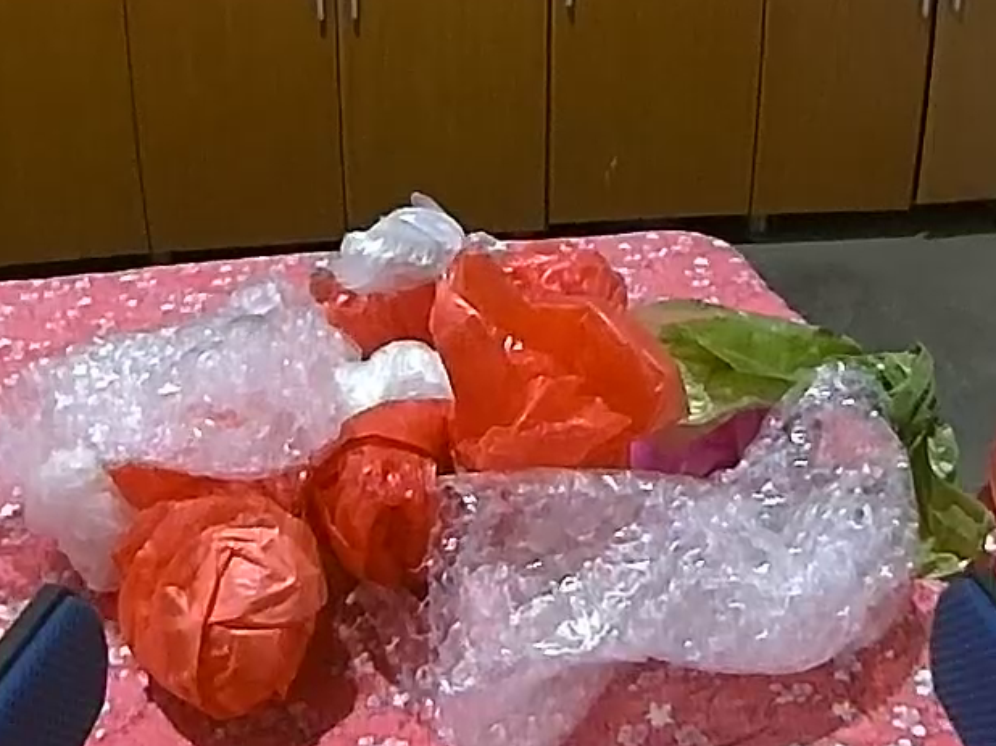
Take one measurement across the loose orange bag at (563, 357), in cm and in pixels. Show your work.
Physical size ≈ 6.6 cm
Edges: (441, 362), (668, 354)
Apparent size = √((668 − 441)² + (362 − 354)²) = 227 px
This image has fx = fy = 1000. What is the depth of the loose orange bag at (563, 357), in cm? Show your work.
Distance = focal length × physical size / apparent size = 1000 × 6.6 / 227 = 29.1 cm
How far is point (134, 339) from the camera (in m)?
0.306
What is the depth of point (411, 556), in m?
0.277
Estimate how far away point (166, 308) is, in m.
0.574
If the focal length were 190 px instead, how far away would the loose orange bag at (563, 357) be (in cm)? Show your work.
Distance = focal length × physical size / apparent size = 190 × 6.6 / 227 = 5.5 cm
